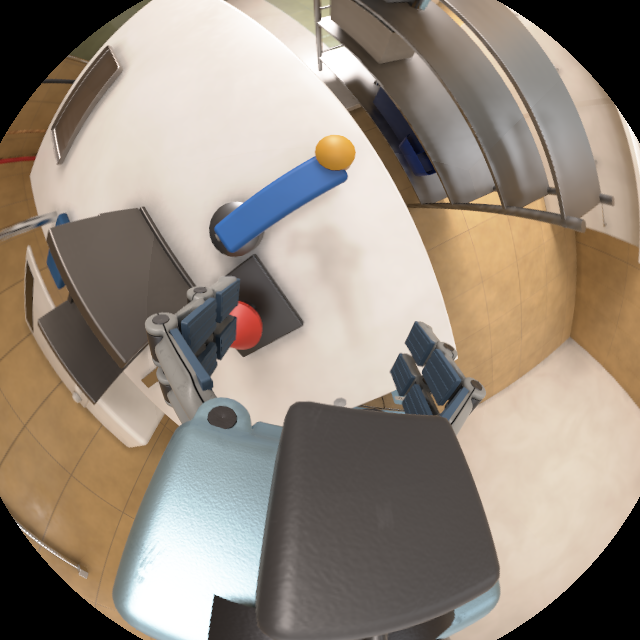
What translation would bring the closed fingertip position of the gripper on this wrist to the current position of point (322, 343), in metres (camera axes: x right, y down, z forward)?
(0.002, 0.029, 0.185)

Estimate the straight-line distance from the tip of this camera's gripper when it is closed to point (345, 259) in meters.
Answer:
0.154

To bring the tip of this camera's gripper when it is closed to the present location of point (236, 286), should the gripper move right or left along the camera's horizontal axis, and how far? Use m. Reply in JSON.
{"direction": "left", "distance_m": 0.053}

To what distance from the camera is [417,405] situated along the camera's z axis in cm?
11.6

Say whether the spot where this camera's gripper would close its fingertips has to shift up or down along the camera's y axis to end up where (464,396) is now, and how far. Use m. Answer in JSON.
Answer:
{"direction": "down", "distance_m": 0.027}

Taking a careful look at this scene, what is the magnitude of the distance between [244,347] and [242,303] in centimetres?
5.6

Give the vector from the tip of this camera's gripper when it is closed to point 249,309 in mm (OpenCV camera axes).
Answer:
(-85, -19, 101)

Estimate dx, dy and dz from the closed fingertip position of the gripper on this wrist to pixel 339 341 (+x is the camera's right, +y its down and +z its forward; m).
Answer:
(0.028, 0.026, 0.183)

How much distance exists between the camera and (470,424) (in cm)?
159.6

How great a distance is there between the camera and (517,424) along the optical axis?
1.253 metres

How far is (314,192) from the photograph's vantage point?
0.175 m

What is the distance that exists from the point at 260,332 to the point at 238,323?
1.30 inches

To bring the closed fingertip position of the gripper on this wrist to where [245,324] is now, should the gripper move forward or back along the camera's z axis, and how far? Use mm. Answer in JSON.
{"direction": "forward", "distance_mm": 95}

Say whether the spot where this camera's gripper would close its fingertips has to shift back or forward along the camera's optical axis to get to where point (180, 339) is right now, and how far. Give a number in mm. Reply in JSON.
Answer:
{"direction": "back", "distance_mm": 80}

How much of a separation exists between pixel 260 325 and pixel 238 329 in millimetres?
30

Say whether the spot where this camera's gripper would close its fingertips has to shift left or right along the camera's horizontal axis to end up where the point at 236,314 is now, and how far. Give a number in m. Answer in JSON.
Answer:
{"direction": "left", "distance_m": 0.098}

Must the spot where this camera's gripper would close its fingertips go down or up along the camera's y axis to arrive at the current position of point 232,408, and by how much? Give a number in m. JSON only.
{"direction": "down", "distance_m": 0.016}

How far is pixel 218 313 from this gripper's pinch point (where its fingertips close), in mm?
69

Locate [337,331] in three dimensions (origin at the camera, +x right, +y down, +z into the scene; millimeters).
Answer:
(26, 17, 324)

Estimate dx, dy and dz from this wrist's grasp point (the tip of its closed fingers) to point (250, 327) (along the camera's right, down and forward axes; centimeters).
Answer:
(-8.4, 0.2, 10.0)
